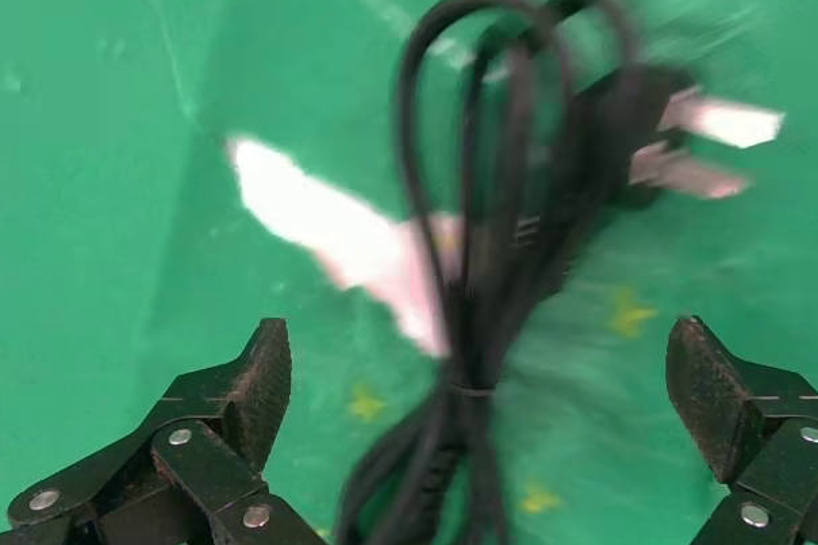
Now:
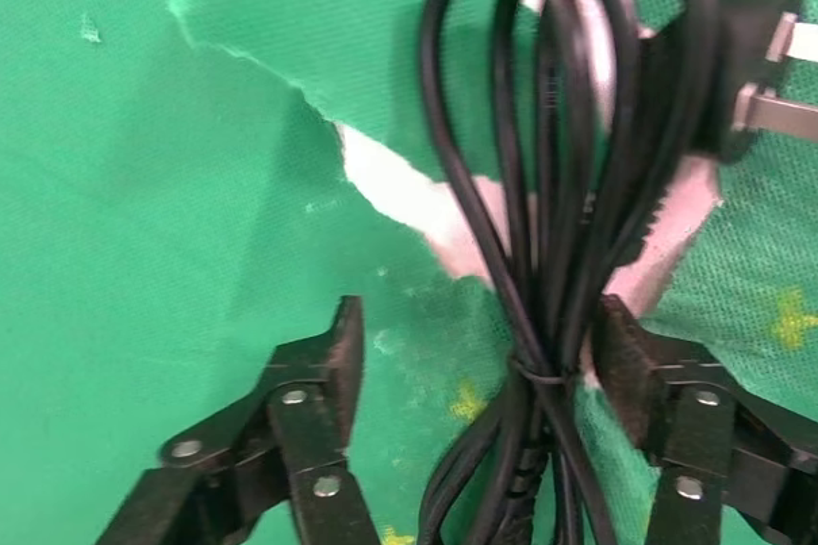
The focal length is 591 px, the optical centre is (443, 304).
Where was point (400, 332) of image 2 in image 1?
[298, 341]
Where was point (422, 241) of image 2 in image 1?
[313, 257]
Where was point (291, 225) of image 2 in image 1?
[197, 248]
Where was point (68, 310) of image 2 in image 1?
out of view
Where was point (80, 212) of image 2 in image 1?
[6, 244]
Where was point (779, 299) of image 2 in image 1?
[610, 295]
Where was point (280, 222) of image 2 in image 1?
[187, 246]
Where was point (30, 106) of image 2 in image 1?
out of view
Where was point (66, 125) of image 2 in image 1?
out of view
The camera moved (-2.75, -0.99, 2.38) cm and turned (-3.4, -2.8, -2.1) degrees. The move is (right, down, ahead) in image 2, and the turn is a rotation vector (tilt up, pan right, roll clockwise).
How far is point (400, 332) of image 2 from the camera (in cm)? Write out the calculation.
In image 1: (298, 341)
Lens distortion: small
Corrected for the turn = (298, 341) rotated by (3.4, 2.8, 2.1) degrees = (328, 301)
Parallax in x = 328 - 400 = -72 px
Pixels from centre = 328 - 443 = -115 px
Depth = (focal length * move right - pixels from centre * move ahead) / parallax = (591 * (-2.75) - (-115) * 2.38) / (-72) = (-1625.25 - (-273.7)) / (-72) = -1351.55 / (-72) = 18.8 cm
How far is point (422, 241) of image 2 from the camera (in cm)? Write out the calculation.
In image 1: (313, 257)
Lens distortion: small
Corrected for the turn = (313, 257) rotated by (3.4, 2.8, 2.1) degrees = (345, 218)
Parallax in x = 345 - 422 = -77 px
Pixels from centre = 345 - 443 = -98 px
Depth = (focal length * move right - pixels from centre * move ahead) / parallax = (591 * (-2.75) - (-98) * 2.38) / (-77) = (-1625.25 - (-233.24)) / (-77) = -1392.01 / (-77) = 18.1 cm
